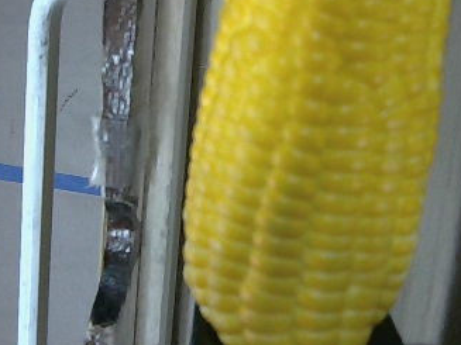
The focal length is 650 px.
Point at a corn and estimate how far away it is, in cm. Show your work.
Position in the image: (316, 133)
Edges: (210, 64), (441, 97)
Size in pixels = √((441 − 210)² + (97 − 64)²) = 233 px
Real size ≈ 4.3 cm
Distance = focal length × real size ÷ size in pixels = 650 × 4.3 ÷ 233 = 12.0 cm
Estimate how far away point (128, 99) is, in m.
0.167
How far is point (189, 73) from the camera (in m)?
0.175
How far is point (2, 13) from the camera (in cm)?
36.1
